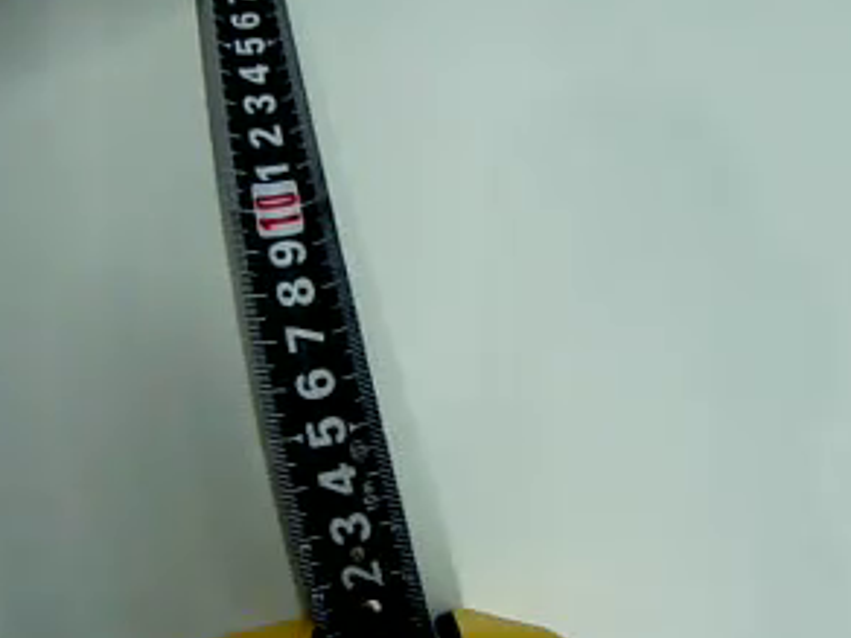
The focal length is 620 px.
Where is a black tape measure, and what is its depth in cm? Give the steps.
Location: (313, 391)
Endpoints: (240, 297), (345, 272)
Apparent size = sqrt((345 - 240)^2 + (297 - 272)^2) = 108 px
Physical size ≈ 2.2 cm
Depth = focal length * physical size / apparent size = 620 * 2.2 / 108 = 12.6 cm
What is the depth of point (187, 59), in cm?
15.8
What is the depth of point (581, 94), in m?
0.153
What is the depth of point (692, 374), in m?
0.136
